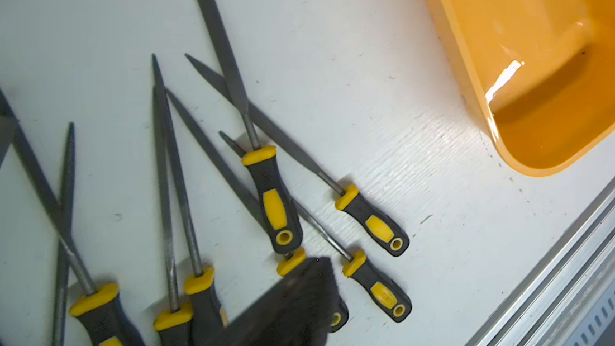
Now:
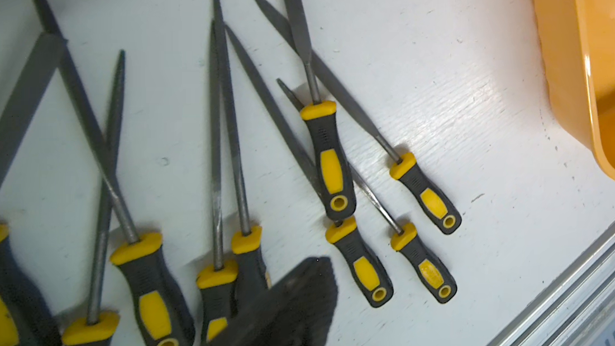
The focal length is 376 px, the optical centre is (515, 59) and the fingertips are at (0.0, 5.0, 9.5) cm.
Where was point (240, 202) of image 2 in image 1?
[191, 247]
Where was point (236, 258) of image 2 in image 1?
[190, 299]
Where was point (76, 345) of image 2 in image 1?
out of view
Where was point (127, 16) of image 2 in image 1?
[73, 92]
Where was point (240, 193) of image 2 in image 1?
[190, 238]
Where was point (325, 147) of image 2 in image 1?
[267, 187]
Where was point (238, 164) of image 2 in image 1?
[186, 211]
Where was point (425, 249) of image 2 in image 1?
[377, 272]
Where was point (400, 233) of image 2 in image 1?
[350, 260]
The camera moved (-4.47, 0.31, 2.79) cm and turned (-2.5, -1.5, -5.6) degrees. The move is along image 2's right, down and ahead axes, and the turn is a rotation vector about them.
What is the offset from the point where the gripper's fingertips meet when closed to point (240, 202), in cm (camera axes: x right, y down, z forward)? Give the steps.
Same point in image 1: (191, 247)
Lens distortion: small
Without the rotation = (191, 247) rotated by (2.5, 1.5, 5.6) degrees = (198, 193)
Parallax in x = 198 - 240 = -42 px
Pixels from centre = 198 - 515 = -317 px
Depth = (focal length * move right - pixels from centre * move ahead) / parallax = (376 * (-4.47) - (-317) * 2.79) / (-42) = (-1680.72 - (-884.43)) / (-42) = -796.29 / (-42) = 19.0 cm
Right of the camera ~ -14.0 cm
Down from the camera ~ 6.8 cm
Offset = (right, down, depth) - fingertips = (-14.0, 6.8, 19.0) - (0.0, 5.0, 9.5) = (-14.0, 1.8, 9.5) cm
Would the fingertips close on that exact spot? no
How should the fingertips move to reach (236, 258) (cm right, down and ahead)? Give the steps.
Same point in image 1: (190, 299)
Lens distortion: small
Without the rotation = (190, 299) rotated by (2.5, 1.5, 5.6) degrees = (194, 241)
Parallax in x = 194 - 236 = -42 px
Pixels from centre = 194 - 515 = -321 px
Depth = (focal length * move right - pixels from centre * move ahead) / parallax = (376 * (-4.47) - (-321) * 2.79) / (-42) = (-1680.72 - (-895.59)) / (-42) = -785.13 / (-42) = 18.7 cm
Right of the camera ~ -14.0 cm
Down from the camera ~ 9.3 cm
Offset = (right, down, depth) - fingertips = (-14.0, 9.3, 18.7) - (0.0, 5.0, 9.5) = (-14.0, 4.3, 9.2) cm
Would the fingertips close on that exact spot? no
